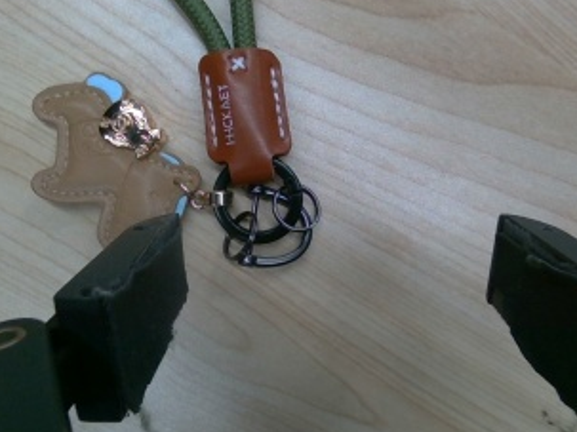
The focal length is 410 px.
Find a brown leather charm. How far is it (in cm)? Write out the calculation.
Position in the image: (240, 71)
Edges: (236, 51), (255, 182)
Apparent size = √((255 - 236)² + (182 - 51)²) = 132 px
Real size ≈ 3.9 cm
Distance = focal length × real size / apparent size = 410 × 3.9 / 132 = 12.1 cm
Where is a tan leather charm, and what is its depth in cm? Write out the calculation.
Position in the image: (98, 174)
Edges: (53, 200), (145, 117)
Apparent size = √((145 - 53)² + (200 - 117)²) = 124 px
Real size ≈ 3.7 cm
Distance = focal length × real size / apparent size = 410 × 3.7 / 124 = 12.2 cm
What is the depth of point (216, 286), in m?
0.13
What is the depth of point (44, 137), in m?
0.13
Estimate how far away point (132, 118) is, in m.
0.13
